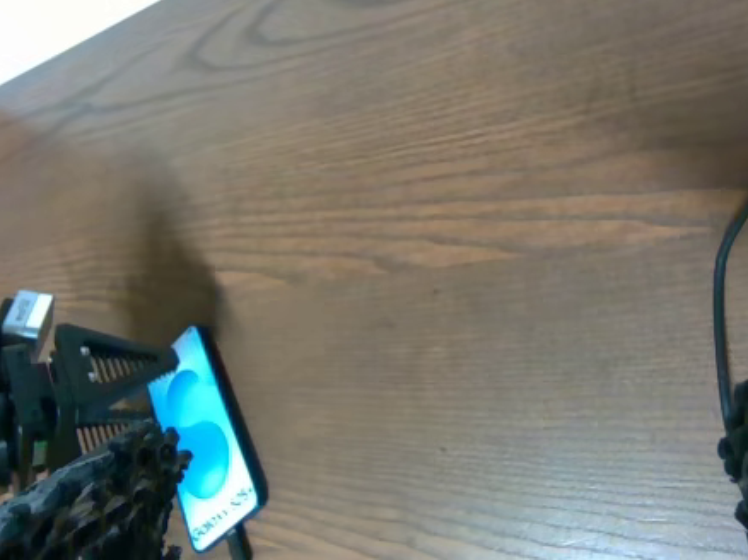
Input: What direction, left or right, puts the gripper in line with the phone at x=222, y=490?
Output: left
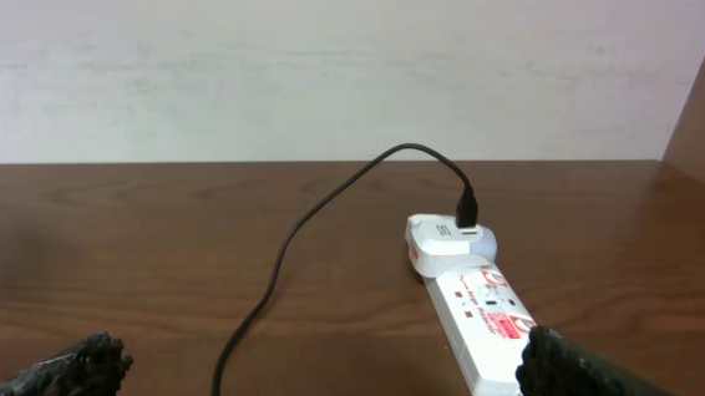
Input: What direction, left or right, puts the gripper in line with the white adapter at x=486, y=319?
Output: right
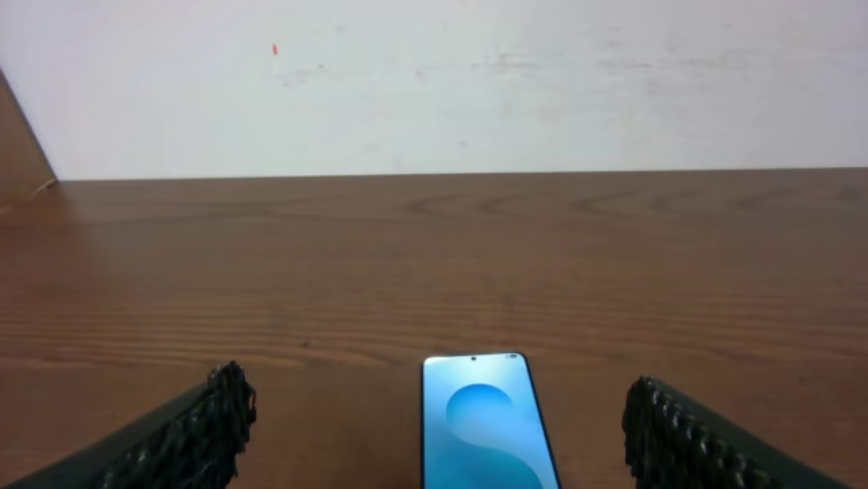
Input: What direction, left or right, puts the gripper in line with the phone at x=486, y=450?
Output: right
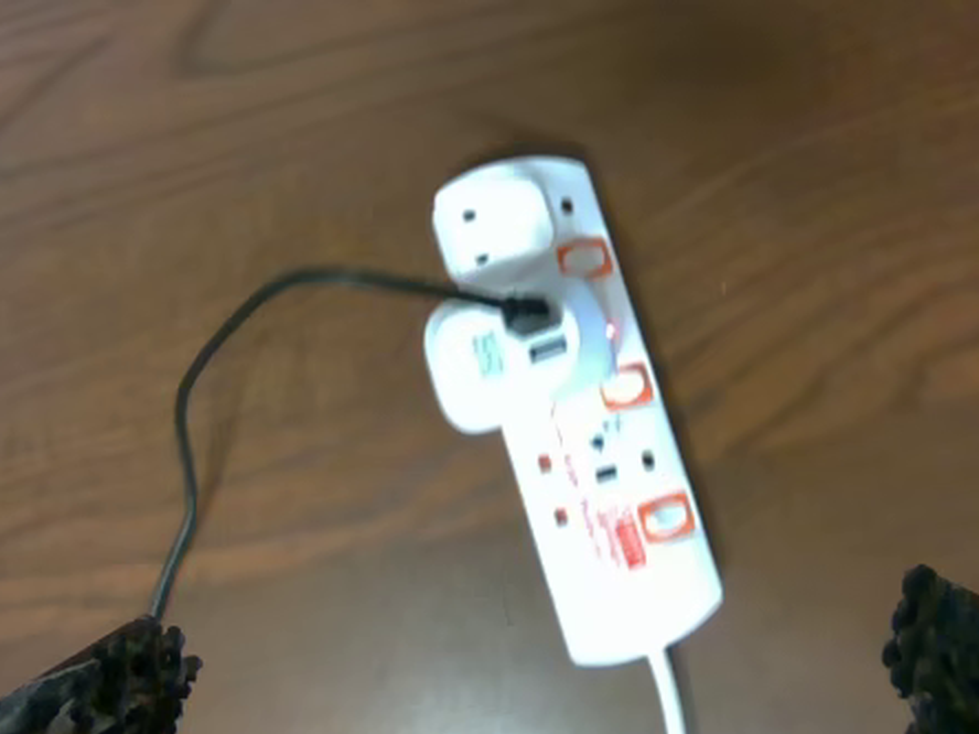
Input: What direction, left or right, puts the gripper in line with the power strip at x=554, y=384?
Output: right
